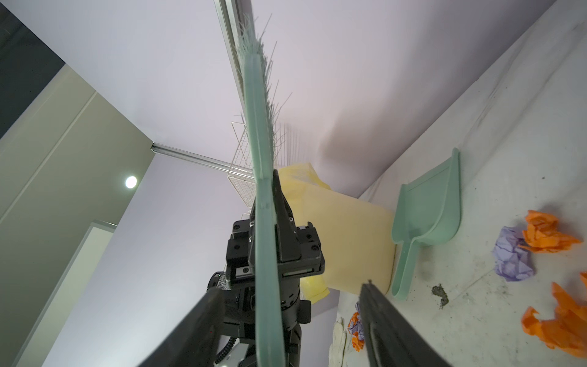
> Advance the TCP 8cm along its approach direction: would it remain short of the matching green plastic dustpan at (426, 220)? Reply YES or NO.
YES
> State the lateral offset of the matching green plastic dustpan at (426, 220) with respect to the gripper tips. [cm]
22.6cm right
